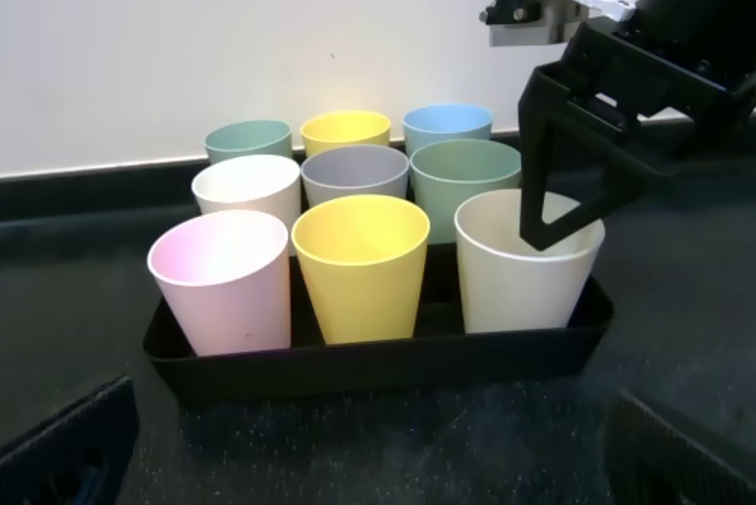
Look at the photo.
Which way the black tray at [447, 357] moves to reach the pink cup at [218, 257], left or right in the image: left.
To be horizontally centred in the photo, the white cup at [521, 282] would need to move left.
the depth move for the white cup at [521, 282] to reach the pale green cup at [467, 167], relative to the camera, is farther
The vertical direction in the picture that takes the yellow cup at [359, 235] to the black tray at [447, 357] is down.
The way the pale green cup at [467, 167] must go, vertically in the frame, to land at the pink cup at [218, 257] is down.
